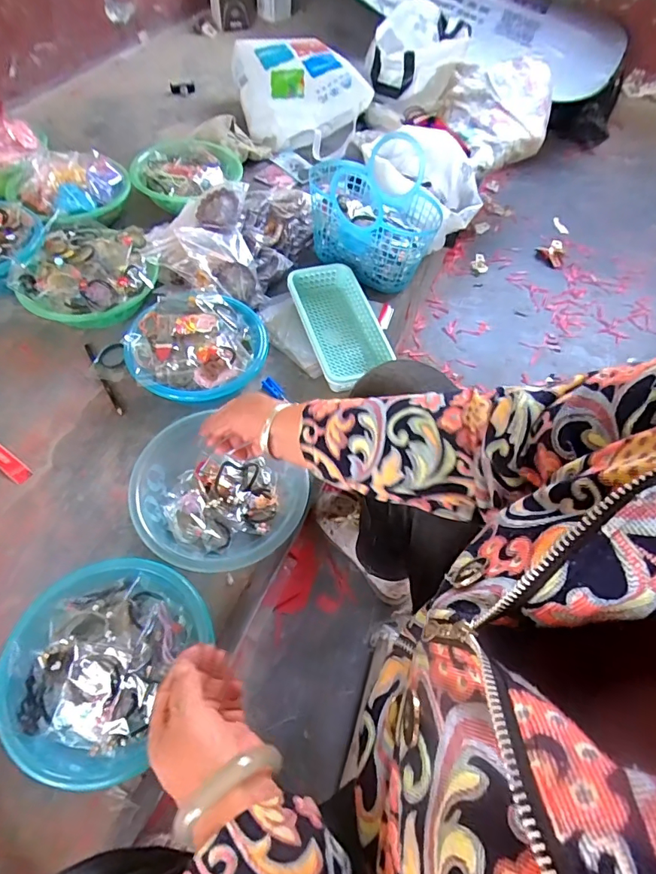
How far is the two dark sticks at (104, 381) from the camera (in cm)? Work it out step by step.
Endpoints: (86, 343), (122, 415)
Real span ≈ 13.9 cm
Apparent span = √((122 - 86)² + (415 - 343)²) = 80 px
Focal length ≈ 450 px
Distance from the camera = focal length · real span / apparent span = 450 · 13.9 / 80 = 78.2 cm
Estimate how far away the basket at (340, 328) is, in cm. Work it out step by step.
Endpoints: (294, 270), (352, 386)
Real span ≈ 24.5 cm
Apparent span = √((352 - 294)² + (386 - 270)²) = 130 px
Distance from the camera = focal length · real span / apparent span = 450 · 24.5 / 130 = 84.8 cm
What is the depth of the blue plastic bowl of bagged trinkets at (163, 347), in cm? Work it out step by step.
Endpoints: (122, 347), (268, 347)
Real span ≈ 25.0 cm
Apparent span = 268 - 122 = 146 px
Distance from the camera = focal length · real span / apparent span = 450 · 25.0 / 146 = 77.1 cm
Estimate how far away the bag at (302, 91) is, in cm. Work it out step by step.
Endpoints: (238, 93), (374, 93)
Real span ≈ 38.7 cm
Apparent span = 374 - 238 = 136 px
Distance from the camera = focal length · real span / apparent span = 450 · 38.7 / 136 = 128.1 cm
